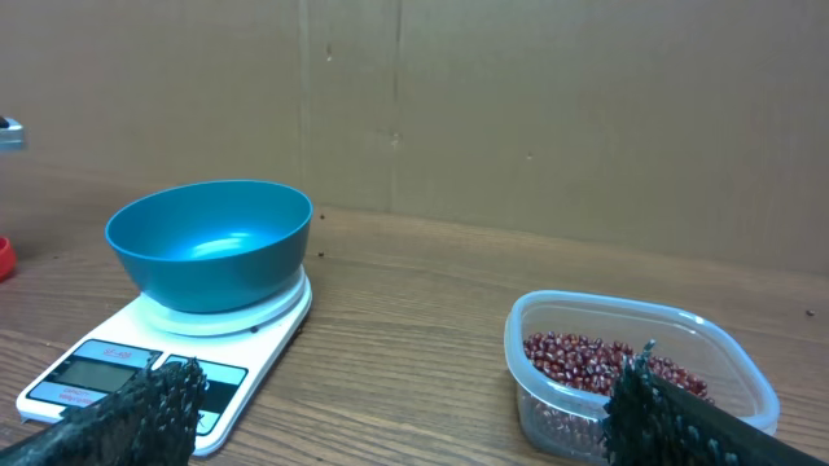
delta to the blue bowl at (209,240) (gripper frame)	21.3 centimetres left, then 11.9 centimetres down, then 32.0 centimetres forward
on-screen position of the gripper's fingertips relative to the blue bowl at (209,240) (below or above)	Below
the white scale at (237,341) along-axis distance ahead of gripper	19.7 centimetres
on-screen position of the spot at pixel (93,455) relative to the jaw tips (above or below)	Below
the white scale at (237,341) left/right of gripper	Left
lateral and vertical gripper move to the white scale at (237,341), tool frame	14.1 centimetres left, then 15.0 centimetres down
